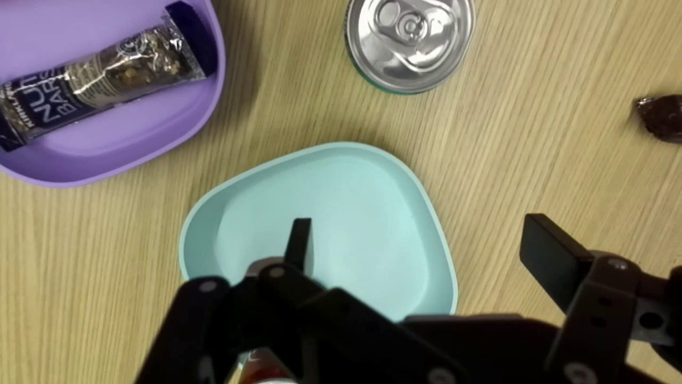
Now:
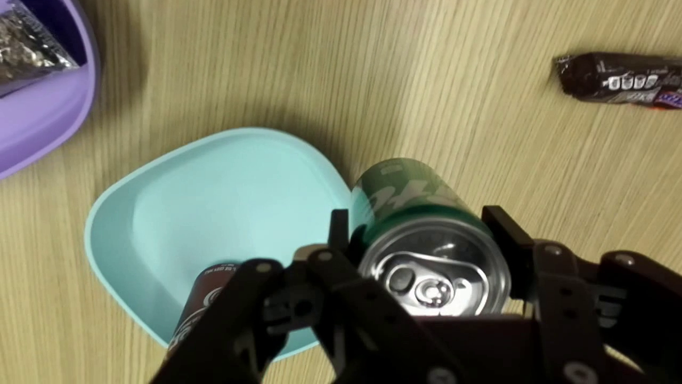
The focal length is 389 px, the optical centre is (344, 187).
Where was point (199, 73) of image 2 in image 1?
[304, 92]
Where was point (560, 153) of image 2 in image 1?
[637, 193]
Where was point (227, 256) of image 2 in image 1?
hidden
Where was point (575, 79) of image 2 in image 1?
[658, 118]
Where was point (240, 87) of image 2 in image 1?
[338, 107]
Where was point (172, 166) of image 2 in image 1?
[267, 175]
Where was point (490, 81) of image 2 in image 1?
[572, 118]
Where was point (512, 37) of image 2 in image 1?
[595, 78]
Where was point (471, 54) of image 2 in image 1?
[555, 91]
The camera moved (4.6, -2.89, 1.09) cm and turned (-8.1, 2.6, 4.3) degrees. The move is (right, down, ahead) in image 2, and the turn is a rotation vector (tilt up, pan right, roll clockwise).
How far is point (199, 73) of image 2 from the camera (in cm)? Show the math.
Match in image 1: (304, 92)
Lens distortion: small
With the camera's turn undone = (304, 92) rotated by (8.1, -2.6, -4.3) degrees = (274, 35)
Shift in x = 274 - 199 = 75 px
Pixels from centre = 274 - 344 = -70 px
Depth = (focal length * move right - pixels from centre * move ahead) / shift = (389 * 4.6 - (-70) * 1.09) / 75 = (1789.4 - (-76.3)) / 75 = 1865.7 / 75 = 24.9 cm
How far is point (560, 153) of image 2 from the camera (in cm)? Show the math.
Match in image 1: (637, 193)
Lens distortion: small
With the camera's turn undone = (637, 193) rotated by (8.1, -2.6, -4.3) degrees = (611, 117)
Shift in x = 611 - 560 = 51 px
Pixels from centre = 611 - 344 = 267 px
Depth = (focal length * move right - pixels from centre * move ahead) / shift = (389 * 4.6 - 267 * 1.09) / 51 = (1789.4 - 291.03) / 51 = 1498.37 / 51 = 29.4 cm
